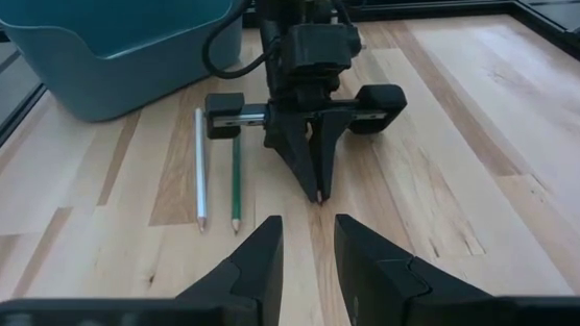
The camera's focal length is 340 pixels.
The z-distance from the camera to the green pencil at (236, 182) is 31.1 cm.
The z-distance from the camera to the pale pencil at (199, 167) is 32.6 cm.
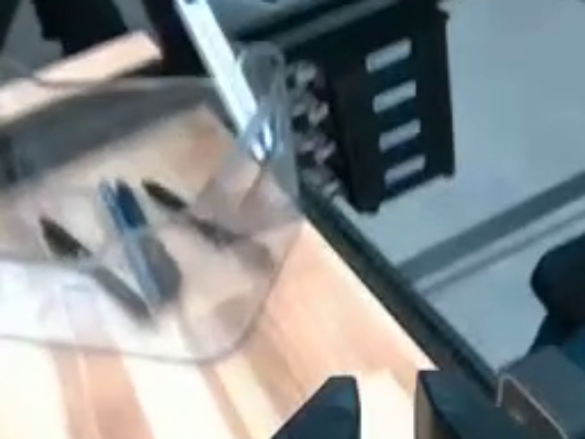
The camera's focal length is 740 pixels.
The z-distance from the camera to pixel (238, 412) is 37.0 cm.
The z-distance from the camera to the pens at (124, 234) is 48.9 cm.
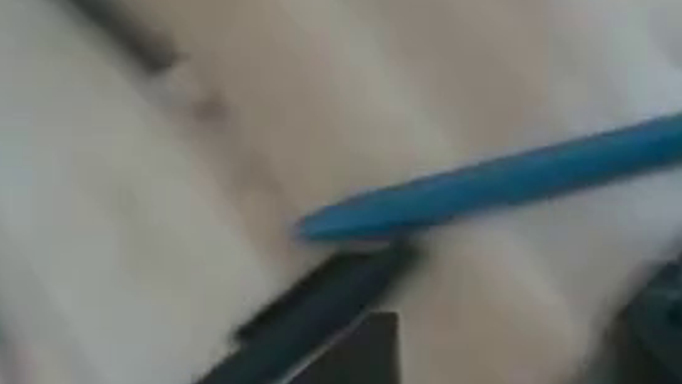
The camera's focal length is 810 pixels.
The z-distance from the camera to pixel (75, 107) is 18.7 cm.
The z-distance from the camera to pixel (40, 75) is 19.0 cm.
